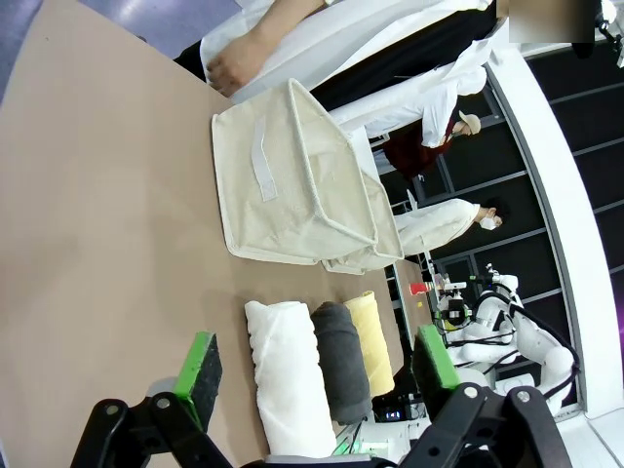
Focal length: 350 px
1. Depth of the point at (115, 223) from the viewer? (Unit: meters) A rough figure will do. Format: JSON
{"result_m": 0.29}
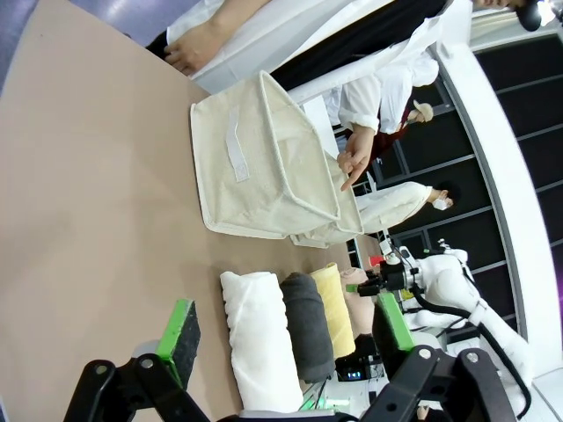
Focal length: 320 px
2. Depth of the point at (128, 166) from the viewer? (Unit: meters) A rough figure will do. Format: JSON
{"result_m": 0.34}
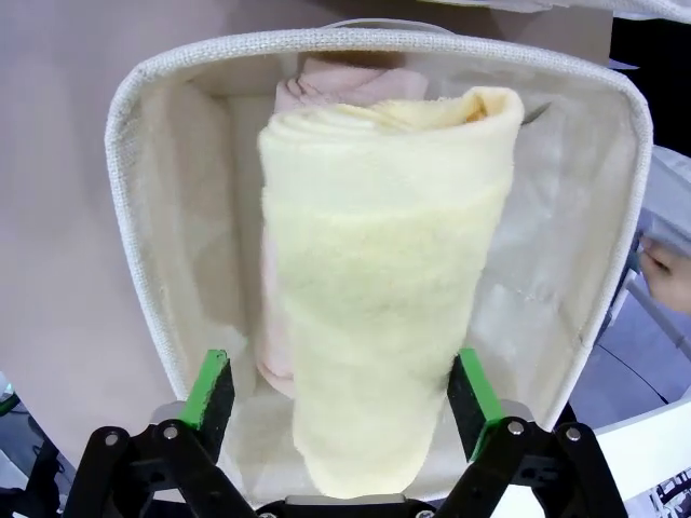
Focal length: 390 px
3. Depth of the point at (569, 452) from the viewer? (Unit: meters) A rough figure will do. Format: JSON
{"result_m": 0.08}
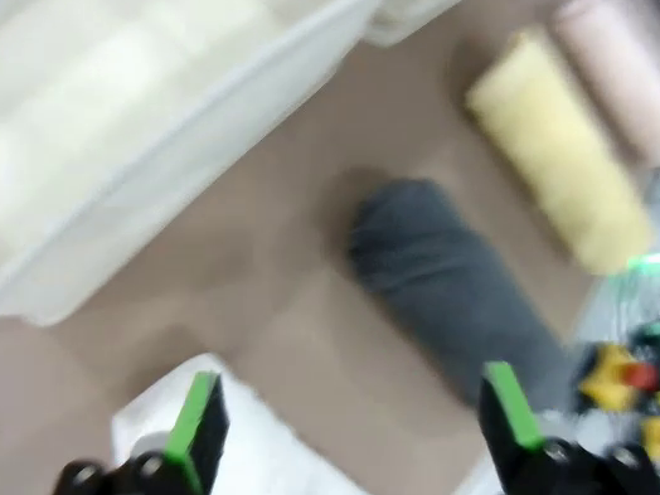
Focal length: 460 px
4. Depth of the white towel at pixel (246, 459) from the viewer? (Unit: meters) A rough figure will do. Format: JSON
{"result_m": 0.28}
